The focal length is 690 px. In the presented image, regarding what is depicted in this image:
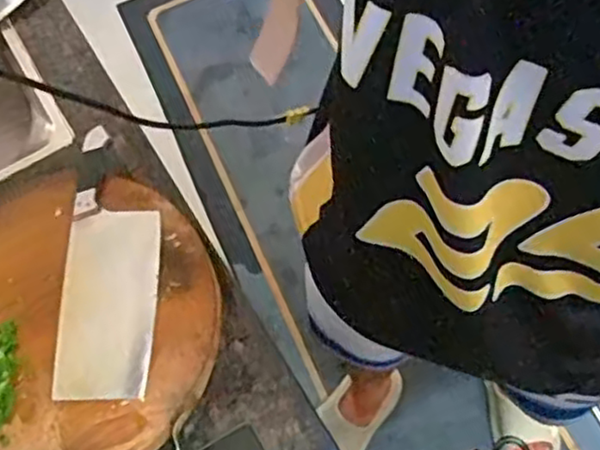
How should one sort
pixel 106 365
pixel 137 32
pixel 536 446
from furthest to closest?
pixel 137 32
pixel 536 446
pixel 106 365

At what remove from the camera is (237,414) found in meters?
0.741

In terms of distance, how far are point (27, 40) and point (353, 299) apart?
1.975 ft

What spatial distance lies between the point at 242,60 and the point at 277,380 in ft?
5.084

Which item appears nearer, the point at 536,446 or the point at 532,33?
the point at 532,33

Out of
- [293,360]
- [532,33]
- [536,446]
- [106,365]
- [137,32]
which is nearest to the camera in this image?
[532,33]

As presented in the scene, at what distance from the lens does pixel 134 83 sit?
2034 millimetres

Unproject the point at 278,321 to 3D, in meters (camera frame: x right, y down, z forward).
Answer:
(-0.050, 0.225, 1.603)

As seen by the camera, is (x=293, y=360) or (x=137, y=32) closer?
(x=293, y=360)

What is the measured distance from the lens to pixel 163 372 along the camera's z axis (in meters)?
0.722

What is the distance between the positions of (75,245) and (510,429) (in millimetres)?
1030

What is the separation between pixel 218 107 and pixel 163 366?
1498 mm

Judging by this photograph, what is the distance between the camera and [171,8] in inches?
82.34

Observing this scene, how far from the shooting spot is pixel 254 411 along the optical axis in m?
0.738

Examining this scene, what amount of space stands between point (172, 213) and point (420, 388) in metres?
0.915

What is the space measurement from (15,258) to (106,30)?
1.405 m

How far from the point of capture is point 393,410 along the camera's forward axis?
1497 millimetres

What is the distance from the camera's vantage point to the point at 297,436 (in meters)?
0.728

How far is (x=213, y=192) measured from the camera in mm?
1706

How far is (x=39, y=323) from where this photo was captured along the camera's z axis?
0.753 m

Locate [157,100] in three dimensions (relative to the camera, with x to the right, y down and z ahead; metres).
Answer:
(-0.417, -0.365, 2.025)

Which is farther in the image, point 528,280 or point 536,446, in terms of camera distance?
point 536,446

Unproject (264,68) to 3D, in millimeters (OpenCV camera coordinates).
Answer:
(-22, -96, 426)
